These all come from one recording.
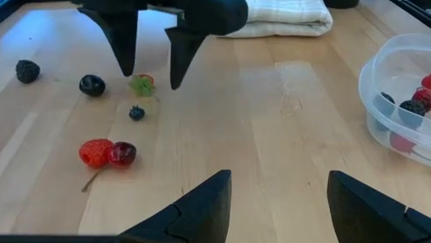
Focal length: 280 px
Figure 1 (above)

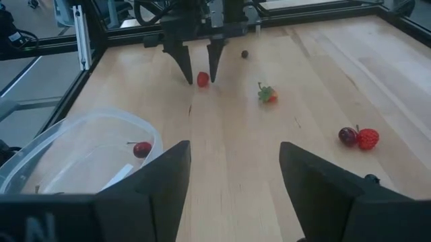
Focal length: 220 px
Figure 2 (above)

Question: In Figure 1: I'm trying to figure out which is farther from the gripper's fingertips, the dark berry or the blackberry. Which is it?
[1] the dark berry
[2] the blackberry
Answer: [1]

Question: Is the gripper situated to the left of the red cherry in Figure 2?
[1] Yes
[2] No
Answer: [2]

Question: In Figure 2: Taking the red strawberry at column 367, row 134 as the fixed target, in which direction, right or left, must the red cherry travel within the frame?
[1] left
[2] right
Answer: [2]

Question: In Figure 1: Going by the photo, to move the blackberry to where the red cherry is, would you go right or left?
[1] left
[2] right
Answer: [1]

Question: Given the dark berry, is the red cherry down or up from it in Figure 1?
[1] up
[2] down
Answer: [2]

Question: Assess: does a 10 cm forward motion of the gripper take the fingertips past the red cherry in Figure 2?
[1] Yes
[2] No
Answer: [2]

